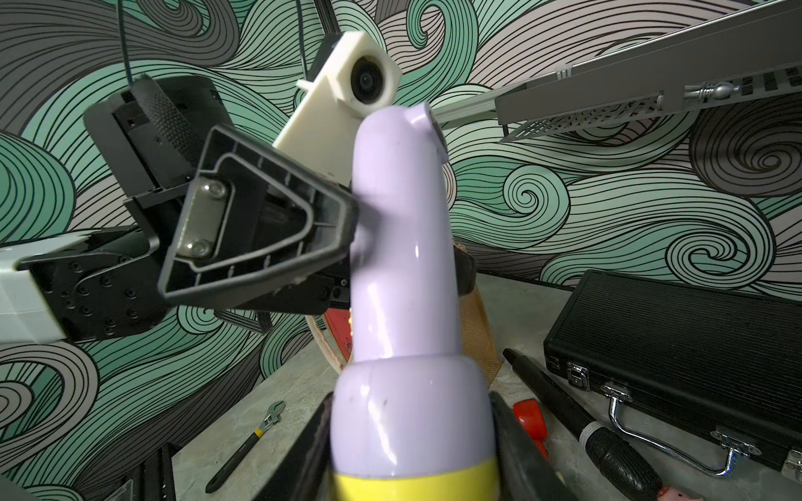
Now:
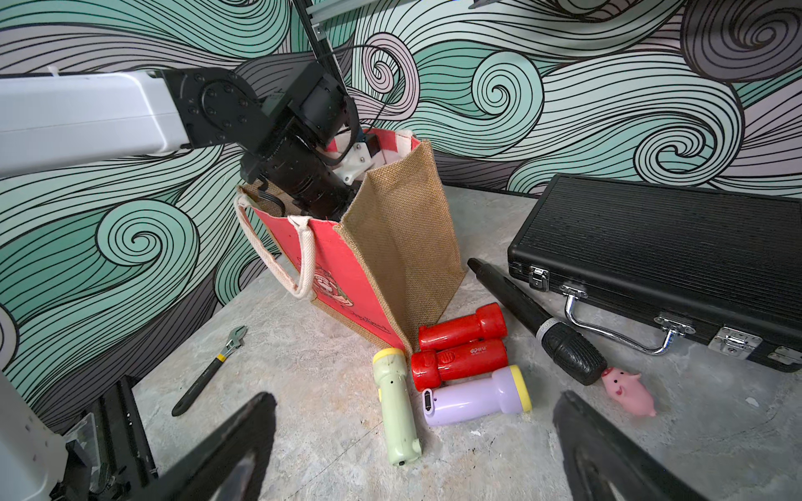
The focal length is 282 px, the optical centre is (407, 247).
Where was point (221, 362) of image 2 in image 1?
[257, 438]
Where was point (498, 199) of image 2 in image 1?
[532, 289]
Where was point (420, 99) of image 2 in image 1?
[456, 198]
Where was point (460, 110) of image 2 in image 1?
[492, 208]
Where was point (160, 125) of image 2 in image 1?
moved
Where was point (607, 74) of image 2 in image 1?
[628, 186]
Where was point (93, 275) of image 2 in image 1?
[167, 341]
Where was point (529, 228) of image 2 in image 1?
[564, 322]
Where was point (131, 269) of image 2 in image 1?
[197, 337]
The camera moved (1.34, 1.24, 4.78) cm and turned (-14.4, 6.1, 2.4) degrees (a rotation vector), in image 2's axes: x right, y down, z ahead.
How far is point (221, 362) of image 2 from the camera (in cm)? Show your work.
Match in image 1: (257, 438)
Lens distortion: small, but non-square pixels can throw off triangulation
Depth ≈ 51.1 cm
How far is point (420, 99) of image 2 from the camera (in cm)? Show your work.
Match in image 1: (456, 198)
Lens distortion: small, but non-square pixels can throw off triangulation
Depth ≈ 65.0 cm
